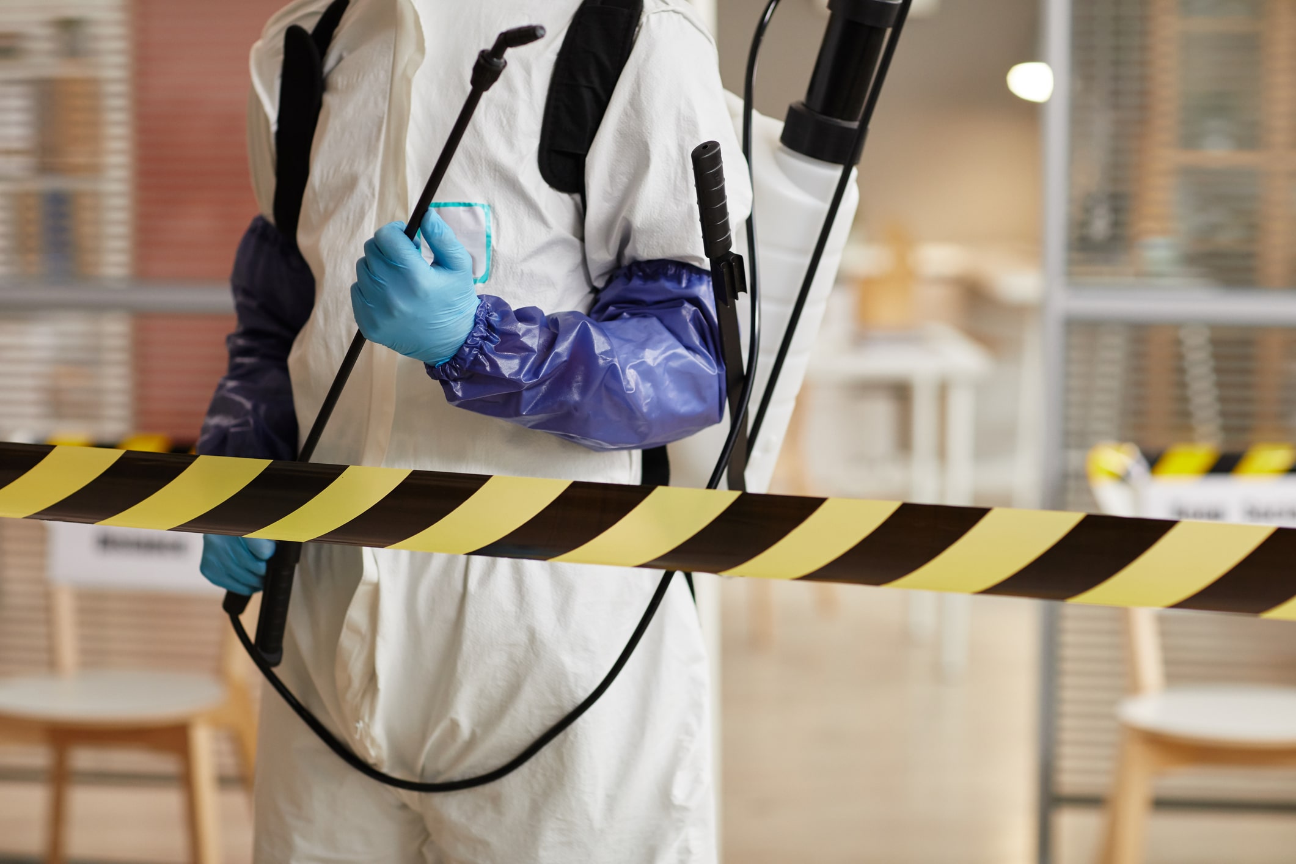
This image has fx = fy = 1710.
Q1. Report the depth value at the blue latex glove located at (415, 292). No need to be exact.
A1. 1.6 meters

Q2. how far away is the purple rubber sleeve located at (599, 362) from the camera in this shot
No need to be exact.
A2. 1.6 meters

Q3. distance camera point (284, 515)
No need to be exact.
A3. 1.7 meters

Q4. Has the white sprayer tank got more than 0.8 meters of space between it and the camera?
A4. yes

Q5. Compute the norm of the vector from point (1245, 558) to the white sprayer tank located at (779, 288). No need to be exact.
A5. 0.6 meters

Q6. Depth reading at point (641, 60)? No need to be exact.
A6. 1.7 meters

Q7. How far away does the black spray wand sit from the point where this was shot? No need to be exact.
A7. 1.8 meters

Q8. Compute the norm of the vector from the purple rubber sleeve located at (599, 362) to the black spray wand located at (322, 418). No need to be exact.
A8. 0.3 meters

